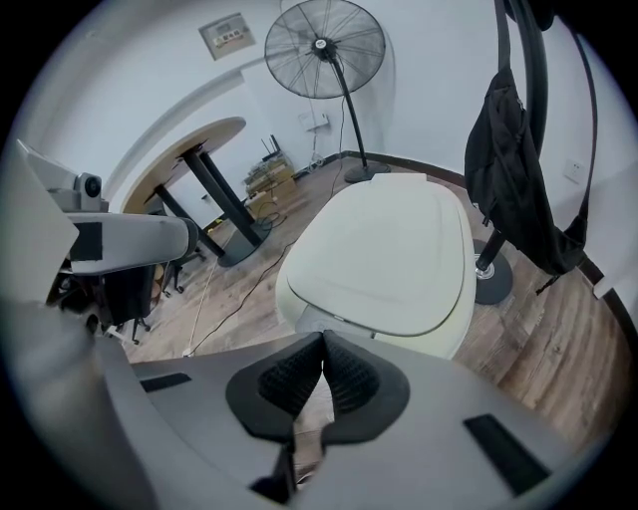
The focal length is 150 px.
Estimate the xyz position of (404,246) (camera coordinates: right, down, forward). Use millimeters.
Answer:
(85, -10, 145)

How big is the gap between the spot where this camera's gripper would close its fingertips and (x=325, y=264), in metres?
0.076

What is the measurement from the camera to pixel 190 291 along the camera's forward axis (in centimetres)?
106.3

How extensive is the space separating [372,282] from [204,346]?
99.9 centimetres

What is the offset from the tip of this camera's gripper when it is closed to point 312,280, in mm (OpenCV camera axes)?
(-3, -26, 54)

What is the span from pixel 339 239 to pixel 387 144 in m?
1.488

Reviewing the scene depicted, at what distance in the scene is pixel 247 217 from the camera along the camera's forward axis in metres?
1.367

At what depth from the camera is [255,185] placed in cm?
154.7

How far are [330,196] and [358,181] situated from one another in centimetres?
26.4

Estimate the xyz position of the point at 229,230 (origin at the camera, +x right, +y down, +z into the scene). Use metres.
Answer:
(-1.034, -0.282, 1.530)

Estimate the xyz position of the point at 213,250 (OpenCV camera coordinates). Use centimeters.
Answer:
(-92.7, -4.5, 113.3)

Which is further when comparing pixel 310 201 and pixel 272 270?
pixel 310 201

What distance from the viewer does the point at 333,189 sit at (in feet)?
4.180

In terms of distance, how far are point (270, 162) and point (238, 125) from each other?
2.681 feet

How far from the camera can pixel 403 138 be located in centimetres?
94.7

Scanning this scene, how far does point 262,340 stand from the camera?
587mm

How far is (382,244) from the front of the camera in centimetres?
15.7

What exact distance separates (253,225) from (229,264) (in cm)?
47.6

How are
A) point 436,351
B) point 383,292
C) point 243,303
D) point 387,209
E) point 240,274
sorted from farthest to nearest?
point 240,274 → point 243,303 → point 387,209 → point 383,292 → point 436,351

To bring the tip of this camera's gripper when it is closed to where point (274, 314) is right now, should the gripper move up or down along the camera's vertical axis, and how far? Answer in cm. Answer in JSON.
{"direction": "down", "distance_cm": 21.7}

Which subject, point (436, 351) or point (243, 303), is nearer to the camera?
point (436, 351)

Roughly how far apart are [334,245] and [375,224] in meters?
0.058

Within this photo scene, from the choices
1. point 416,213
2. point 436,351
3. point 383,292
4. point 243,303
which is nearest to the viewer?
point 436,351

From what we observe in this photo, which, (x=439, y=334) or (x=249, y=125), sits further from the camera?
(x=249, y=125)

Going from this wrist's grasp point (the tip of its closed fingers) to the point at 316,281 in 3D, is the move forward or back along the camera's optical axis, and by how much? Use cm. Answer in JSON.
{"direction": "forward", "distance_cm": 5.1}

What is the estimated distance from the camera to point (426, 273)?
0.119m

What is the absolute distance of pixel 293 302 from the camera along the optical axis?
15.8cm
